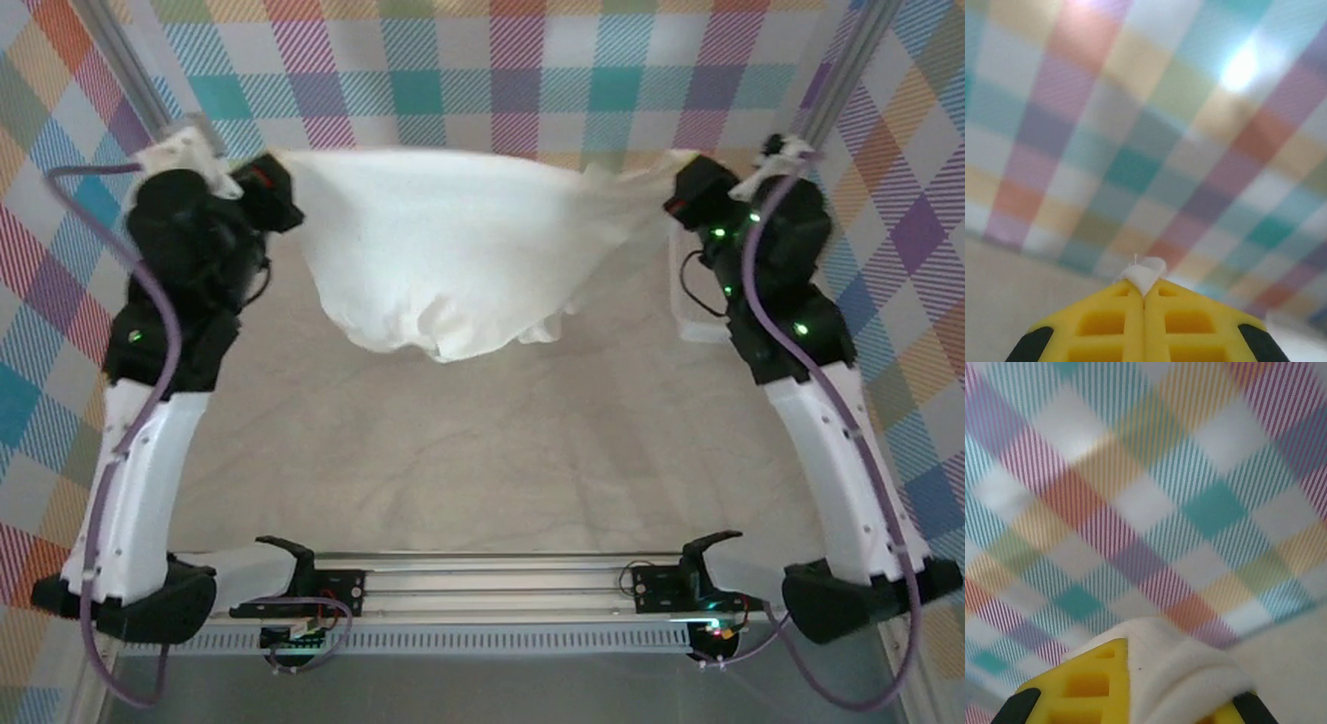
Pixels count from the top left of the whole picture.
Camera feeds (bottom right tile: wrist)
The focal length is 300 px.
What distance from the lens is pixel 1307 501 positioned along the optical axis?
0.510m

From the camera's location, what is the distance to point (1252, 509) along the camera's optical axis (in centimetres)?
51.8

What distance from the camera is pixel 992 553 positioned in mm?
572

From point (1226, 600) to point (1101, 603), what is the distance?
0.863 ft

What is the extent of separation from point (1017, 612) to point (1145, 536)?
355mm

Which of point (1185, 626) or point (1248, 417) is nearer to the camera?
point (1248, 417)

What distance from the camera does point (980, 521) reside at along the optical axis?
21.03 inches

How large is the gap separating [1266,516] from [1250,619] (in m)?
0.249

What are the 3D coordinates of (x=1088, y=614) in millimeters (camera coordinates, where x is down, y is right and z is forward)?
(160, -130, 656)

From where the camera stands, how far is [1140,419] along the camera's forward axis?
1.448 feet

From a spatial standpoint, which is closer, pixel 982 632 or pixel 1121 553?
pixel 1121 553

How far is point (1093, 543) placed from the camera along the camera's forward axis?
1.834 ft

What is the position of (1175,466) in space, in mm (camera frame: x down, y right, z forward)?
(-121, 47, 479)

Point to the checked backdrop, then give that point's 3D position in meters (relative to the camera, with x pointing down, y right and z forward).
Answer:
(1116, 475), at (-0.111, -0.050, 0.487)

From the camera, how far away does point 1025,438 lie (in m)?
0.454

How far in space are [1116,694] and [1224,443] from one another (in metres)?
0.456

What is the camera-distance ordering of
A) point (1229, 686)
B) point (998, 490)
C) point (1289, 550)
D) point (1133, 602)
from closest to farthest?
point (1229, 686)
point (998, 490)
point (1289, 550)
point (1133, 602)

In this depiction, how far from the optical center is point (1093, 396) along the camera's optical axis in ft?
1.390
